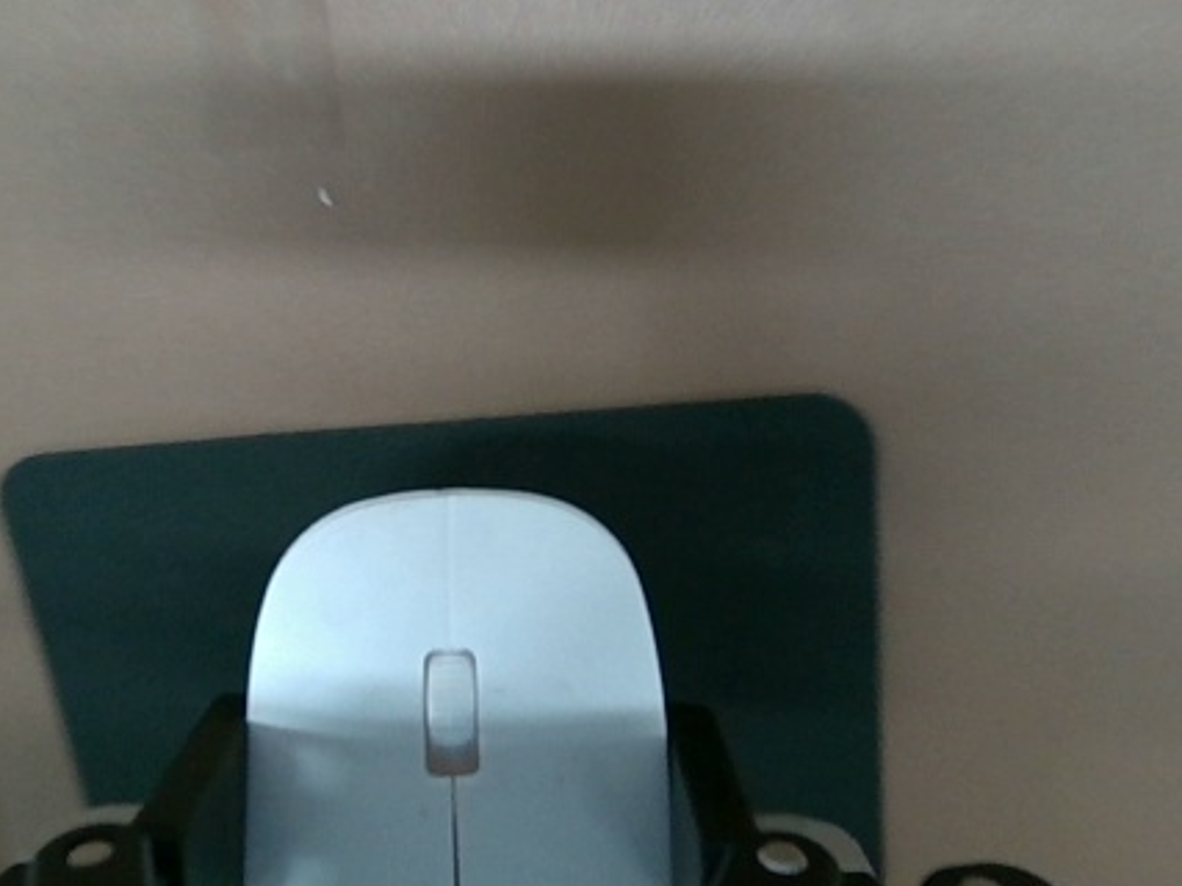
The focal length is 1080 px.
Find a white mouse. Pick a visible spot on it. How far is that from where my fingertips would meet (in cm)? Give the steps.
Where the fingertips would meet: pixel (461, 752), depth ≈ 16.4 cm
White mouse: pixel (455, 679), depth ≈ 14.3 cm
Ahead = object depth - fingertip depth = 14.3 - 16.4 = -2.1 cm
Right of the fingertips ≈ 0.0 cm
Down from the fingertips ≈ -1.8 cm
Distance = √(ahead² + right² + down²) = √((-2.1)² + 0.0² + (-1.8)²) = 2.8 cm
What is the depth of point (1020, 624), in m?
0.198
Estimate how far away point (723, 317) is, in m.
0.186
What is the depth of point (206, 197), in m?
0.187
